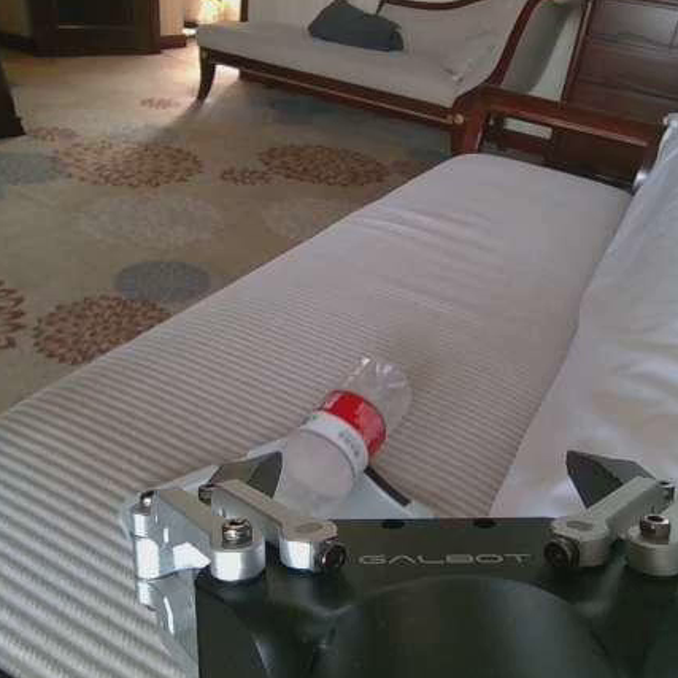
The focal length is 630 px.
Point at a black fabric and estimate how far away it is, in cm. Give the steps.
Position in the image: (342, 23)
Edge pixels: (318, 15), (398, 33)
Apparent size = sqrt((398 - 318)^2 + (33 - 15)^2) = 82 px
Actual size ≈ 43.8 cm
Distance = focal length * actual size / apparent size = 630 * 43.8 / 82 = 336.5 cm
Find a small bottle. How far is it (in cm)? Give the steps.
Position in the image: (331, 448)
Edge pixels: (311, 414), (371, 457)
Apparent size = sqrt((371 - 311)^2 + (457 - 414)^2) = 74 px
Actual size ≈ 5.8 cm
Distance = focal length * actual size / apparent size = 630 * 5.8 / 74 = 49.4 cm
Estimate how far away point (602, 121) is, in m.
1.477
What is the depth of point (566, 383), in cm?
55.5
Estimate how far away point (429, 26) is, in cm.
330.4
